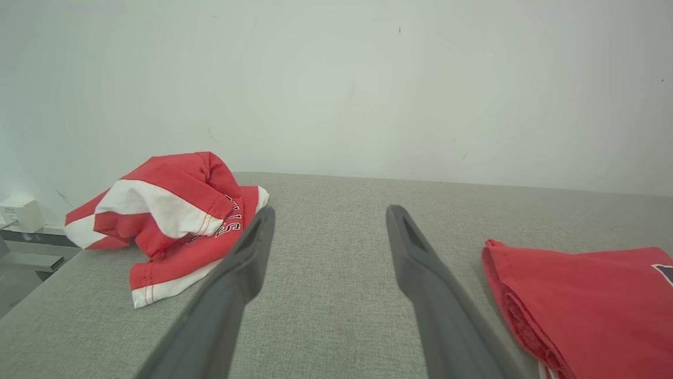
[request] Checking: how far is pixel <526, 148> from my camera right now (mm)? Return JSON.
[reply] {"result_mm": 623}
[request] Verify: pixel <315, 48> has smaller depth from the camera than pixel <121, 248>. Return JSON.
[reply] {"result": false}
[request] What's the as-the-crow-flies distance from pixel <315, 48> to pixel <141, 56> (mm)? Return JSON.
[reply] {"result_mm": 370}
[request] Pixel <444, 101> is how far from the camera (mm)? Return JSON.
[reply] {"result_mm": 593}
[request] From pixel <118, 357>, how far is pixel <444, 101> (mm)? Return JSON.
[reply] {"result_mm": 642}
[request] Depth to pixel <118, 357>, please. In mm, please. Return JSON.
[reply] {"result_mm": 191}
[request] Pixel <141, 56>: how much farther than pixel <403, 305> (mm)? Return JSON.
[reply] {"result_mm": 336}
